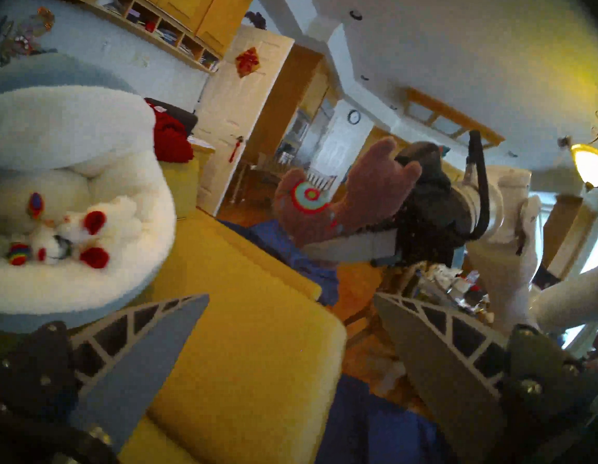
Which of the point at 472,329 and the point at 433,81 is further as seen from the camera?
the point at 433,81

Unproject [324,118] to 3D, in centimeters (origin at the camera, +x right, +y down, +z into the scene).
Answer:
(50.2, -213.6, 465.8)

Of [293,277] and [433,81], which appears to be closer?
[293,277]

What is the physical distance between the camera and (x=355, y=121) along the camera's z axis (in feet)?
16.673

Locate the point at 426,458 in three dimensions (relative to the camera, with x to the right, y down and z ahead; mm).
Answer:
(680, 1199, 1105)

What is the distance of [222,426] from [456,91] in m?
3.951

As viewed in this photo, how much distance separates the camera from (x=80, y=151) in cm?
33.7

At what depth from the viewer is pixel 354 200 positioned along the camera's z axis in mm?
183

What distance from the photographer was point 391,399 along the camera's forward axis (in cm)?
154.1

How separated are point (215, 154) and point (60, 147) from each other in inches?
98.46

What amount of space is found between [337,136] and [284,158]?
1798 millimetres

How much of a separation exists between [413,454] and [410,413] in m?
0.314

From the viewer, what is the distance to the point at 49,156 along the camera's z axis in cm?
28.0

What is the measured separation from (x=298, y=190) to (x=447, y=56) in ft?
10.581

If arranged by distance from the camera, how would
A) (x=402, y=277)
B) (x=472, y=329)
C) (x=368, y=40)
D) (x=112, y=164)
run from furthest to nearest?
(x=368, y=40)
(x=402, y=277)
(x=112, y=164)
(x=472, y=329)

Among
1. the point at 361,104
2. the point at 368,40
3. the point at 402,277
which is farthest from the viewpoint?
the point at 361,104

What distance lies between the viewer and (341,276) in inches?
125.25

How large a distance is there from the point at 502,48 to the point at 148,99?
2749mm

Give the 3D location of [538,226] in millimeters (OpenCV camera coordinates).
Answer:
(313, -5, 286)

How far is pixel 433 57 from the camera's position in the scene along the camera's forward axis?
2.501 metres

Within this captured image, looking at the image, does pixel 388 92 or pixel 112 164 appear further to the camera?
pixel 388 92

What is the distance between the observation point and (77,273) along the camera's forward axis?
0.272m

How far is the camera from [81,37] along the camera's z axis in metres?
1.237
